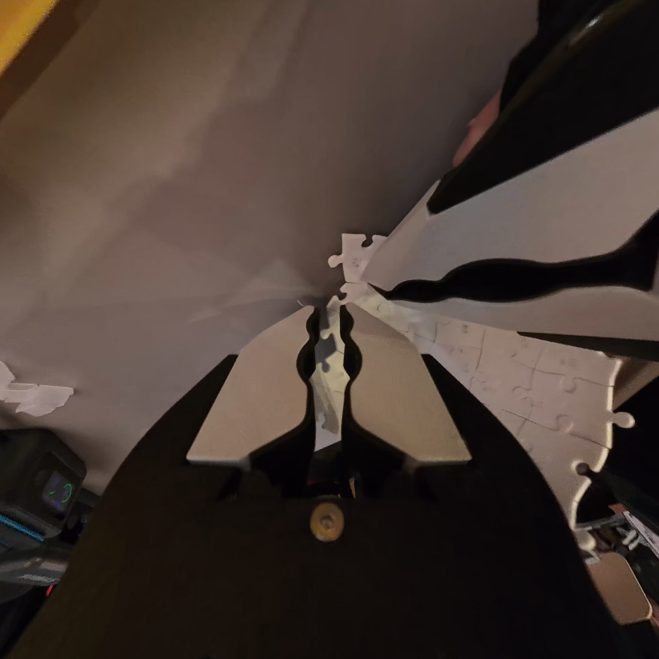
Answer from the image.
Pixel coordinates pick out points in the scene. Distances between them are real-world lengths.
Prompt: distance point (467, 333) and point (577, 284)
Response: 0.084 m

Prompt: Is point (467, 333) further back in the scene than point (577, 284)? Reply YES or NO.
Response: YES

Prompt: Which is at a greater distance from the camera, point (76, 373) or point (143, 168)?
Response: point (76, 373)

Prompt: between point (603, 392) and point (429, 202) which is further from camera
Response: point (603, 392)

Prompt: What is the distance between the camera and point (214, 54)?
Response: 0.081 m

